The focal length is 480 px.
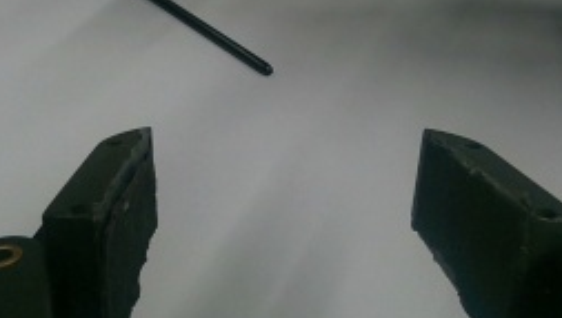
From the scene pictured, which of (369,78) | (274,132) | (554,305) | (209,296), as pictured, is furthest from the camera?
(369,78)

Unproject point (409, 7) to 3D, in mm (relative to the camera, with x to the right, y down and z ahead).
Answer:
(78, -93, 297)

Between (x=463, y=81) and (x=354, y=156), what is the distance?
3.49 inches

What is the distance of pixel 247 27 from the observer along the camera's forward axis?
26.1cm

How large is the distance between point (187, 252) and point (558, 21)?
281 mm

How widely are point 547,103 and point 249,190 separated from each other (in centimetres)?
17.7

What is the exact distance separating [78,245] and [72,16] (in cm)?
21.0

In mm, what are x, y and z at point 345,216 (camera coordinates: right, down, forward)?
(27, 24, 209)

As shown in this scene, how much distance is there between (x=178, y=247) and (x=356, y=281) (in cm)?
7.1

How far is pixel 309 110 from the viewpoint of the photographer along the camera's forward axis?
0.238 meters

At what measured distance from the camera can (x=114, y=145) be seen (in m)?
0.092

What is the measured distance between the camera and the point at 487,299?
0.084m

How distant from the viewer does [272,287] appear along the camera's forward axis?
18.5 centimetres

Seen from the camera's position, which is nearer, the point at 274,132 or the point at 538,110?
the point at 274,132

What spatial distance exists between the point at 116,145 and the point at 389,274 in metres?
0.139

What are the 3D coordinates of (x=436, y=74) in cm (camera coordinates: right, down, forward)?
(8.4, -4.6, 26.8)

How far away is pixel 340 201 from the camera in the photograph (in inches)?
8.36

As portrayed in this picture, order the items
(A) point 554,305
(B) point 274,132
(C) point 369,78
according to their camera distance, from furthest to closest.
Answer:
(C) point 369,78 → (B) point 274,132 → (A) point 554,305

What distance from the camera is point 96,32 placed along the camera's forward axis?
240 mm

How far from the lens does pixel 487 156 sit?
3.67 inches

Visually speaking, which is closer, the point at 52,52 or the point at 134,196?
the point at 134,196

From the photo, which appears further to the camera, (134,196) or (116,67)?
(116,67)

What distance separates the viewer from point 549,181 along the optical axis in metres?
0.241
